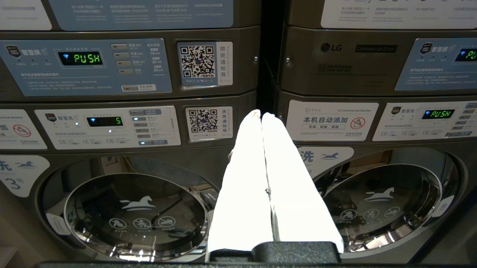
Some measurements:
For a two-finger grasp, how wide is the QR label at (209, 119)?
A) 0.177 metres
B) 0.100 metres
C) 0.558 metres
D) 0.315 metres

B

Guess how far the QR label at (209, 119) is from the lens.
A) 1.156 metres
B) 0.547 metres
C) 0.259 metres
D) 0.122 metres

B

